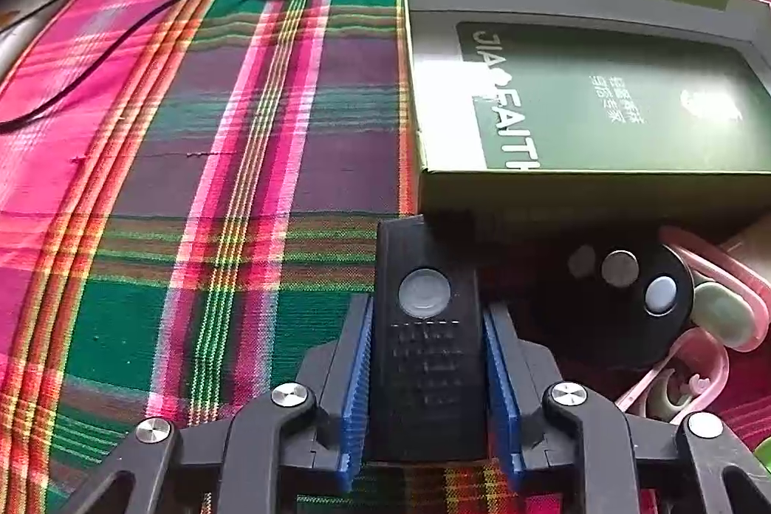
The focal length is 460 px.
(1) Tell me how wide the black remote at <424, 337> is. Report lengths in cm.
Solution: 2.6 cm
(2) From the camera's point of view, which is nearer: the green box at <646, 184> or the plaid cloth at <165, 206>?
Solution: the green box
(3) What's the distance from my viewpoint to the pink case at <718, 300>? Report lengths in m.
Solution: 0.103 m
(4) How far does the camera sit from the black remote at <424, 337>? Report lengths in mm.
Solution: 102 mm
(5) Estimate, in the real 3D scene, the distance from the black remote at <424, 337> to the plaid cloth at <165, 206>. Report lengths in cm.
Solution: 10.9 cm
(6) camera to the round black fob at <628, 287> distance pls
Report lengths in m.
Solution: 0.114 m
